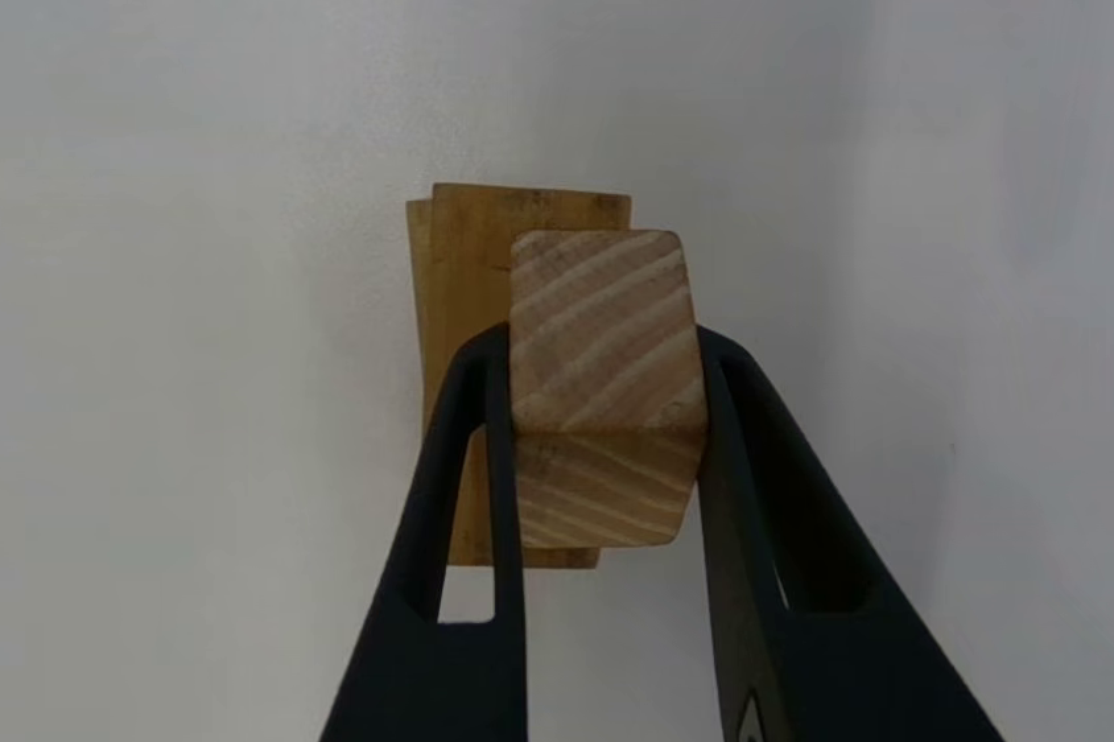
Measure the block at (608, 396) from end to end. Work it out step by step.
Actual size ≈ 4.5 cm
Edges: (603, 231), (613, 547)
Size in the image = √((613 − 603)² + (547 − 231)²) = 316 px
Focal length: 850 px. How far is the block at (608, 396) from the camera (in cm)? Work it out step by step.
Distance from the camera = focal length × actual size / size in the image = 850 × 4.5 / 316 = 12.1 cm
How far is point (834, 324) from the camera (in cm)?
17.2
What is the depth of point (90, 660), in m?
0.183
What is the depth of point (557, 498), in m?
0.117
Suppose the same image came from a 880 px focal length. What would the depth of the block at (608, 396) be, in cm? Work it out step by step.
Distance from the camera = focal length × actual size / size in the image = 880 × 4.5 / 316 = 12.5 cm
